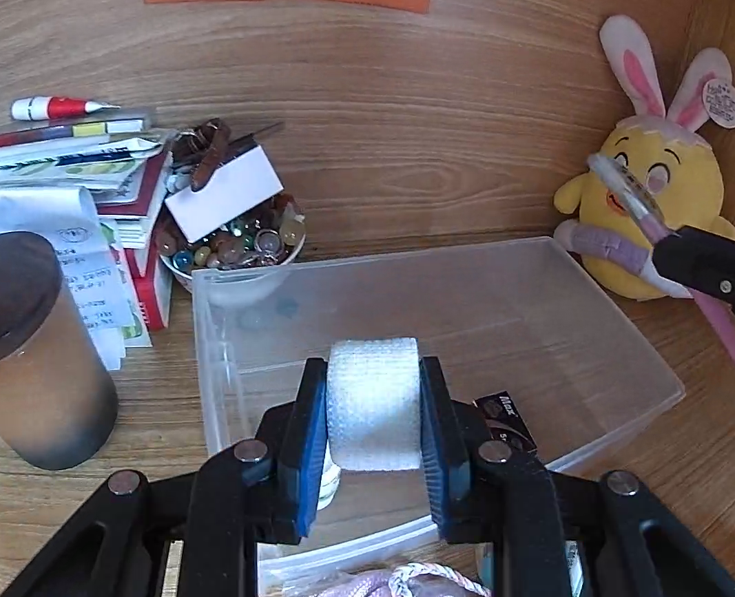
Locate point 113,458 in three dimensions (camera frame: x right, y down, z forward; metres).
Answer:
(-0.151, 0.098, 0.208)

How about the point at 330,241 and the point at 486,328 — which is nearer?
the point at 486,328

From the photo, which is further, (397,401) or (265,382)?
(265,382)

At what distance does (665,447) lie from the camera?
0.252 metres

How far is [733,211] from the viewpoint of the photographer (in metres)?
0.308

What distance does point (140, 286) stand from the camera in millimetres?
241

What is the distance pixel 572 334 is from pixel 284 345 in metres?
0.211

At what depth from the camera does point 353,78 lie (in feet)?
0.959

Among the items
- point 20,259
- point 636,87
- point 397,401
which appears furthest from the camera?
point 636,87

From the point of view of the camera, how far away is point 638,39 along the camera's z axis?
0.279 meters

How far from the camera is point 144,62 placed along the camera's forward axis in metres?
0.236

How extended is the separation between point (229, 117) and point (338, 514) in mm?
278

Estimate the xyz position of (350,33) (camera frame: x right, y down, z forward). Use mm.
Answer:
(-13, -193, 266)

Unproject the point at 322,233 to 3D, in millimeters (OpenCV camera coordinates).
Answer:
(-41, -59, 378)

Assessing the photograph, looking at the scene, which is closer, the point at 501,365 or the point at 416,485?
the point at 416,485

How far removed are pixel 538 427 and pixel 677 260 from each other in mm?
159

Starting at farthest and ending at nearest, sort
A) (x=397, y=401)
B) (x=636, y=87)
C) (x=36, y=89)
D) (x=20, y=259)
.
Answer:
(x=636, y=87) → (x=36, y=89) → (x=20, y=259) → (x=397, y=401)

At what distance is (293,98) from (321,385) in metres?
0.255

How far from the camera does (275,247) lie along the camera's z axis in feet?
0.920

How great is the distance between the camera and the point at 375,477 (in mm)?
229

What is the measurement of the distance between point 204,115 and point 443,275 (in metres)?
0.212

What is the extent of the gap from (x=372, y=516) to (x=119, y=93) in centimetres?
32.5

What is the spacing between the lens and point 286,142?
1.028 ft
